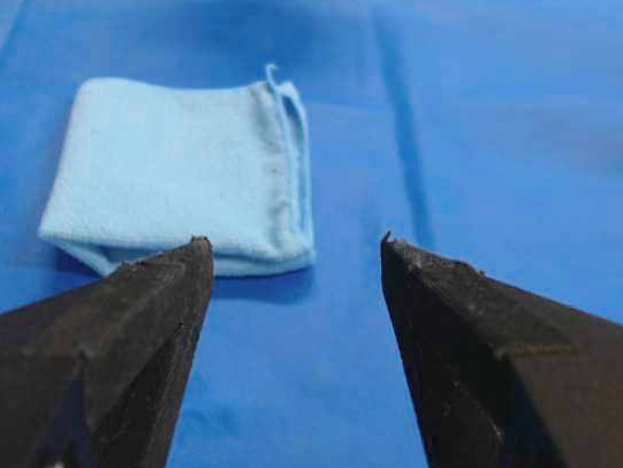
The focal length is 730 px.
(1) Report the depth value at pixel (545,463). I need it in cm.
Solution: Estimated at 8.7 cm.
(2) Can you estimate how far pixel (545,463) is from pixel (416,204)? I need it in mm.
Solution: Somewhere around 355 mm.
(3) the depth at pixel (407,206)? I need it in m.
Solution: The camera is 0.436 m from pixel (407,206).
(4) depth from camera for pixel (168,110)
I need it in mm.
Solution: About 452 mm.
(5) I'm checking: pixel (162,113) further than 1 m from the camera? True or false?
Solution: false
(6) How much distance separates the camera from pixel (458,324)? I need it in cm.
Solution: Pixel (458,324) sits about 10.7 cm away.
